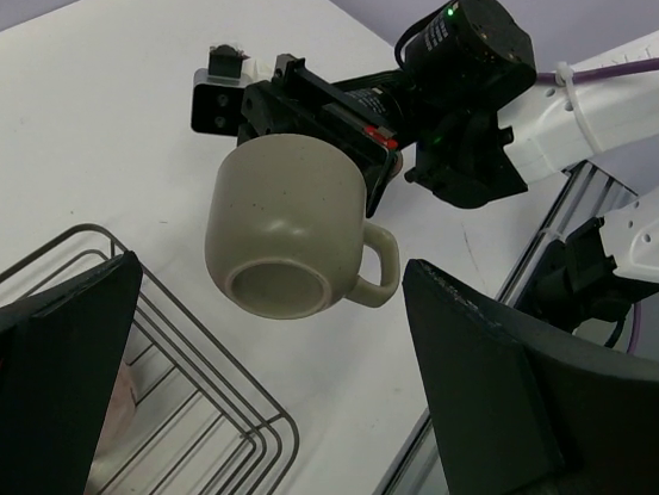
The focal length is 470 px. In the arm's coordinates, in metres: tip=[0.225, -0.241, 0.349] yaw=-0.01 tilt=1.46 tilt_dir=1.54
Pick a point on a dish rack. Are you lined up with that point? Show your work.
Dish rack: at (210, 432)
Where the gripper would land if lowered vertically: (251, 312)
Offset right in the picture ≈ 0.006 m (measured parallel to the ground, though from here the point appears left of the landing spot)
Offset up in the picture ≈ -0.004 m
Picture right, in the arm's axes = (cos(yaw), sin(yaw)) = (cos(-0.01), sin(-0.01)) = (1.000, -0.010)
Picture up, in the arm's axes = (-sin(yaw), cos(yaw)) = (0.010, 1.000)
Move = offset right · picture right + offset up · picture up = 0.006 · (1.000, -0.010) + (-0.004) · (0.010, 1.000) = (0.006, -0.004) m
New position = tip + move = (0.225, -0.241) + (0.006, -0.004) = (0.231, -0.245) m
Length of the move = √(0.006² + (-0.004)²) = 0.007 m
Lined up (within 0.02 m)? 0.007 < 0.02, so yes
